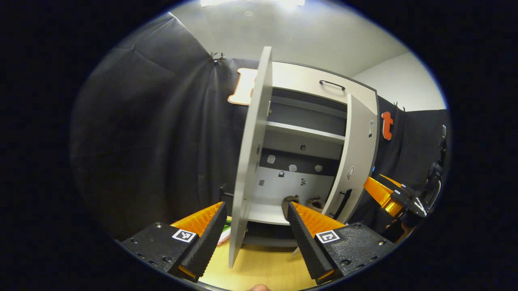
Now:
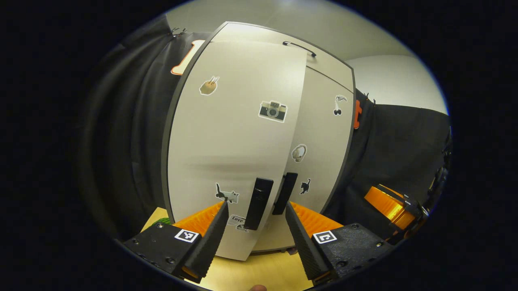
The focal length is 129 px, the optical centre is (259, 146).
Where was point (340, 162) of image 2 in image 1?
[368, 173]
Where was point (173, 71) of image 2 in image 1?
[230, 100]
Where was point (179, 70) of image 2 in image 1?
[235, 100]
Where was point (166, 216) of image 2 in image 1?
hidden
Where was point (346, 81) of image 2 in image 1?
[371, 106]
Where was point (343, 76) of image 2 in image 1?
[368, 102]
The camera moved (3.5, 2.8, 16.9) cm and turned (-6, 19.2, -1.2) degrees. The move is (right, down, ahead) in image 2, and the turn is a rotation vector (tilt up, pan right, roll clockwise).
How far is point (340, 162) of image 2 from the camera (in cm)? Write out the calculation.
Same point in image 1: (368, 173)
Lens distortion: too large to triangulate
Depth by eye ≈ 35.6 cm
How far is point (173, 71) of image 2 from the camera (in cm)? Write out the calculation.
Same point in image 1: (230, 100)
Lens distortion: too large to triangulate
Depth by eye ≈ 46.6 cm
